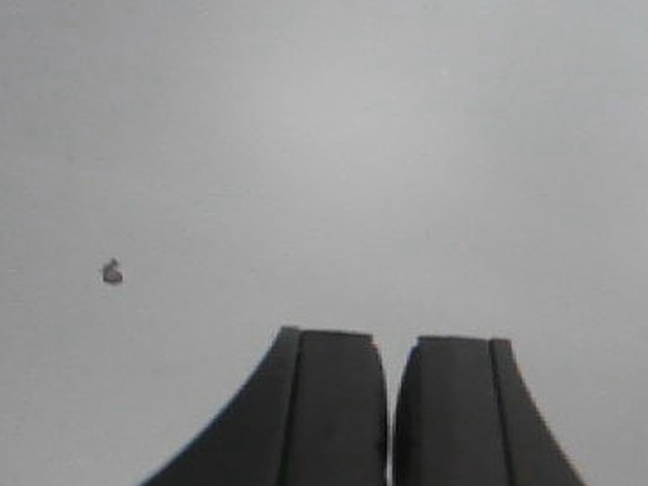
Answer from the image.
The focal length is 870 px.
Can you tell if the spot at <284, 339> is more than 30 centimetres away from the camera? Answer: No.
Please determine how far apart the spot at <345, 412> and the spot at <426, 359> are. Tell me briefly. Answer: Around 1.4 centimetres.
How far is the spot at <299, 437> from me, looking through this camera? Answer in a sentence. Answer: It's about 9.0 centimetres away.
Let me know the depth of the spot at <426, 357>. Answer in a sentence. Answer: I'd estimate 10.4 centimetres.
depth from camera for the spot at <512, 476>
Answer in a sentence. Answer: That's 8.5 centimetres.
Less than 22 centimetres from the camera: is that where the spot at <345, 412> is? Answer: Yes.
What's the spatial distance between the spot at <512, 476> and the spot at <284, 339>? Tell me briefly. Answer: About 3.5 centimetres apart.
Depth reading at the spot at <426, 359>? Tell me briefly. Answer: Looks like 10.4 centimetres.
